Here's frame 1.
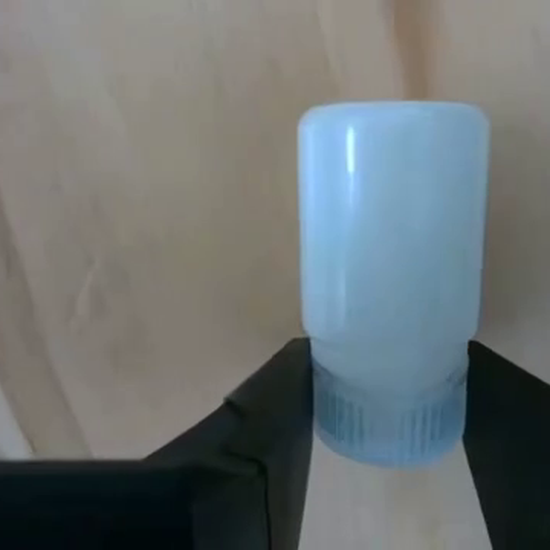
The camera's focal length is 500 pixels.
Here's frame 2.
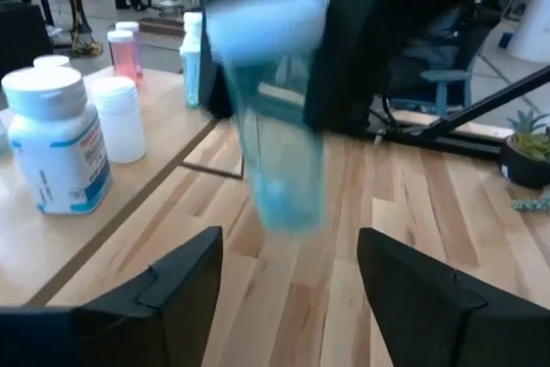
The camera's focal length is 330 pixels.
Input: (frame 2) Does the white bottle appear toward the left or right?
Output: left
